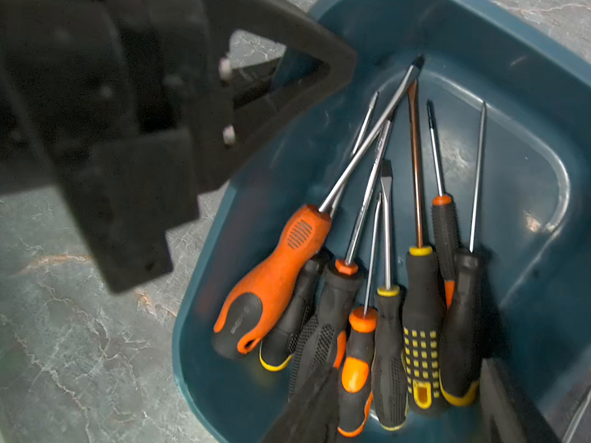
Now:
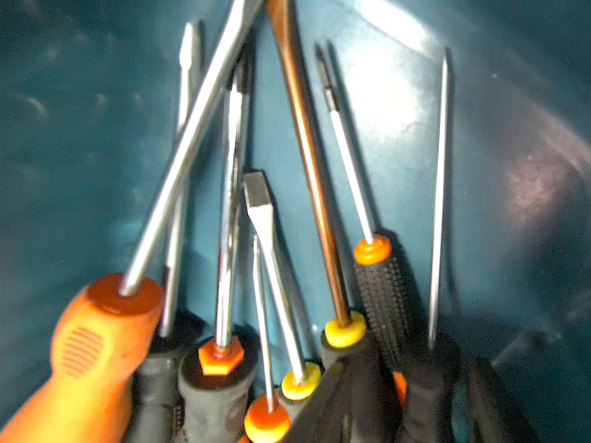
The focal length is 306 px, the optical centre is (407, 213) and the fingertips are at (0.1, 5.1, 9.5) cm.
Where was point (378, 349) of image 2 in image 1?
[438, 264]
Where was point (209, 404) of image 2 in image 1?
[338, 289]
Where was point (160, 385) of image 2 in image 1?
[307, 283]
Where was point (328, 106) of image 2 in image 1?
[429, 126]
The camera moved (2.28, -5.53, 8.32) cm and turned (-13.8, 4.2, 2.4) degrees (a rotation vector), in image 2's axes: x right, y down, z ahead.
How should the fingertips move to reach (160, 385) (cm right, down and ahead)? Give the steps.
Match in image 1: (307, 283)
Lens distortion: small
Corrected for the turn = (307, 283) rotated by (13.8, -4.2, -2.4) degrees = (286, 214)
Parallax in y = 214 - 385 = -171 px
Pixels from centre = 214 - 213 = 1 px
Depth = (focal length * move down - pixels from centre * move ahead) / parallax = (306 * (-5.53) - 1 * 8.32) / (-171) = (-1692.18 - 8.32) / (-171) = -1700.5 / (-171) = 9.9 cm
Right of the camera: about -8.0 cm
Down from the camera: about 5.3 cm
From the fingertips = (right, down, depth) - fingertips = (-8.0, 5.3, 9.9) - (0.1, 5.1, 9.5) = (-8.1, 0.2, 0.4) cm
Between the fingers? no
